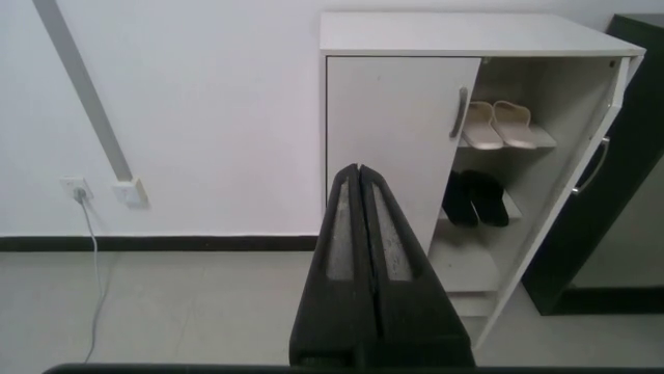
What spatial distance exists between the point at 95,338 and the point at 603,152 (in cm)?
129.3

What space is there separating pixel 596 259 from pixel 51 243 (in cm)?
150.9

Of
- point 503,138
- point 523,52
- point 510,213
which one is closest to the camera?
point 523,52

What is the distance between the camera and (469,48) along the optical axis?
1.567ft

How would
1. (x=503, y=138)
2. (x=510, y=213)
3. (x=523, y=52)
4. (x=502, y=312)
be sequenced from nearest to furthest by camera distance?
(x=523, y=52)
(x=503, y=138)
(x=510, y=213)
(x=502, y=312)

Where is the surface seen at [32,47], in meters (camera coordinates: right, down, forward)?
(-0.623, -0.303, 0.704)

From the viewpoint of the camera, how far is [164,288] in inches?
39.27

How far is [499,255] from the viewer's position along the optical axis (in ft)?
2.894

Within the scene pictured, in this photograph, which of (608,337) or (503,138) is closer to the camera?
(503,138)

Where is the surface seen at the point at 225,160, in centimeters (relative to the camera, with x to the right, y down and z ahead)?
(-27.5, -8.3, 88.7)

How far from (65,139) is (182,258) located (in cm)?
45.1

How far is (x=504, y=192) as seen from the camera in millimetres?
839

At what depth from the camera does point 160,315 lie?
93.7 centimetres

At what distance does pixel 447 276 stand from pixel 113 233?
0.996m

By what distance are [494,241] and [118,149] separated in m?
1.006

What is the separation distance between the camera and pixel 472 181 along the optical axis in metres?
0.836

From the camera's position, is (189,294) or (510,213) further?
(189,294)

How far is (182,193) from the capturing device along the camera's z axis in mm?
954

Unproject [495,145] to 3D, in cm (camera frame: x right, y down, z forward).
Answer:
(30.0, -8.5, 61.8)

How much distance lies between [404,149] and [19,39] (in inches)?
31.97

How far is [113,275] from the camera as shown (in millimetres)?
1025

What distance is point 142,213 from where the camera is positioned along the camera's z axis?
39.24 inches

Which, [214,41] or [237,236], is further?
[237,236]
